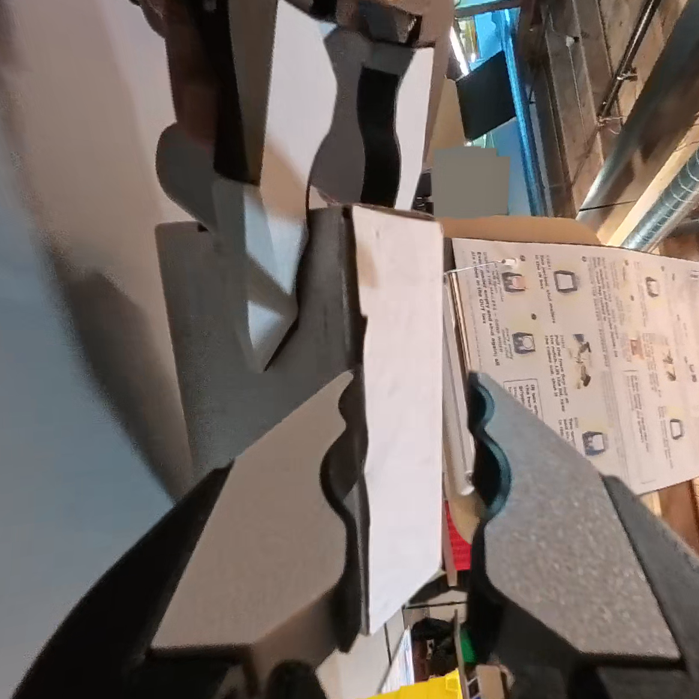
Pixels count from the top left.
Can you tell how far the spot at pixel (x=260, y=121) is from the camera? Roughly is fine.
13 centimeters
The spot at pixel (x=143, y=660) is how far from the camera? Roughly is fine.
6 centimeters
Depth of the spot at pixel (x=598, y=401) from the viewer? Roughly is fine.
48 centimeters
For this photo, is the spot at pixel (x=294, y=366) or the spot at pixel (x=567, y=622) closer to the camera?
the spot at pixel (x=567, y=622)
Along the viewing direction, how far away is the spot at pixel (x=335, y=398)? Roughly is fine.
12 centimeters
Say the depth of the spot at pixel (x=530, y=430). Roughly is fine.
10 centimeters
